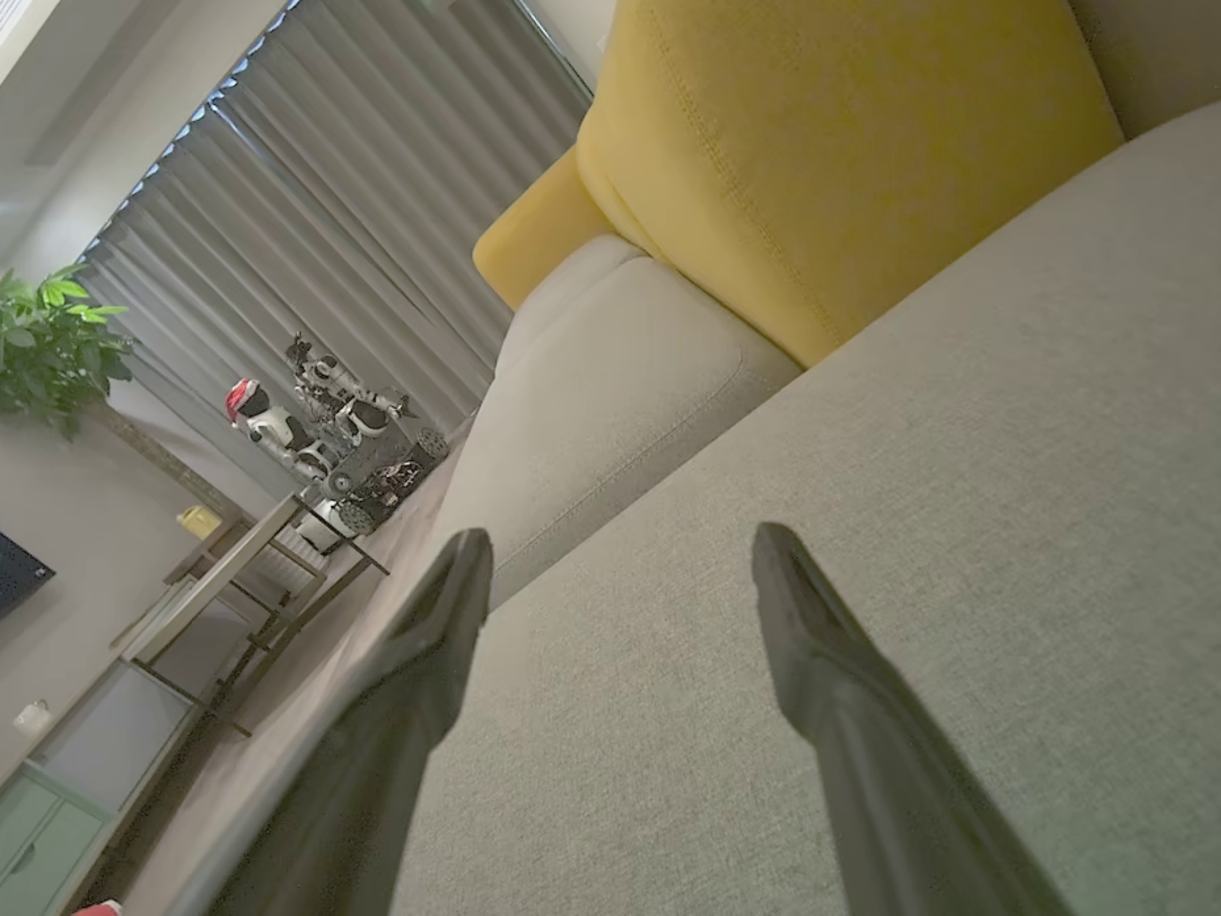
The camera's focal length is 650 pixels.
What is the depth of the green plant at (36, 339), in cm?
301.3
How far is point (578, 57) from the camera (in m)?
2.730
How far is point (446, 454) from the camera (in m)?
3.582
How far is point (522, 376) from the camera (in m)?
1.265
